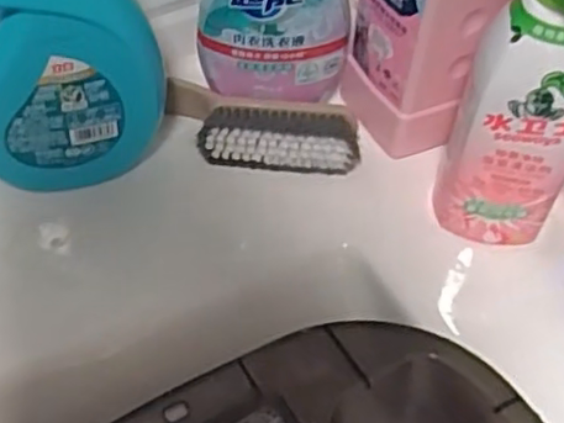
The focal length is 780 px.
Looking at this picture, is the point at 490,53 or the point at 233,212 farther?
the point at 233,212

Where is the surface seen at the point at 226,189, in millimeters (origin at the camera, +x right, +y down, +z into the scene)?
(-42, -17, 584)

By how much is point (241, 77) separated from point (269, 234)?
12.6 cm

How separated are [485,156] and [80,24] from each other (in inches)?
9.51

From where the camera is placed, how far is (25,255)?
59.8 centimetres

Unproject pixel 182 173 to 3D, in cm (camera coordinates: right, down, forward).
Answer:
(-7.5, -2.9, 58.4)

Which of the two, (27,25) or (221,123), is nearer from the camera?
(27,25)

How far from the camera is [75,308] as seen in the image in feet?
2.030

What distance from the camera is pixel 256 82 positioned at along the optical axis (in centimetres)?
53.8

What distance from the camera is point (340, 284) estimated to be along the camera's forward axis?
506 millimetres

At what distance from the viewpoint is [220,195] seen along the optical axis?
58.7 centimetres

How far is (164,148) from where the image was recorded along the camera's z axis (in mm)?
581

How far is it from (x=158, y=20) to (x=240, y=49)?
10.2 cm

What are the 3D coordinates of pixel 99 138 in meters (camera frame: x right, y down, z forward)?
(-0.118, -0.047, 0.494)

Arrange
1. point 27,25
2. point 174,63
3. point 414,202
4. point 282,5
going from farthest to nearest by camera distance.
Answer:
point 174,63 → point 414,202 → point 282,5 → point 27,25

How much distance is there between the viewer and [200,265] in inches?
24.14

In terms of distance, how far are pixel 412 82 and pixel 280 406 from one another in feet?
0.705

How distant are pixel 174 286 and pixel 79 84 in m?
0.216

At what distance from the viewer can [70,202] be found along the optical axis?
1.933 ft

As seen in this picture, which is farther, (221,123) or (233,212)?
(233,212)

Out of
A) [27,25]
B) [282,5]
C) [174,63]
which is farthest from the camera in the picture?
[174,63]

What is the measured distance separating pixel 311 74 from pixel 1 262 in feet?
0.915

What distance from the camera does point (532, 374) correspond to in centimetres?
49.0
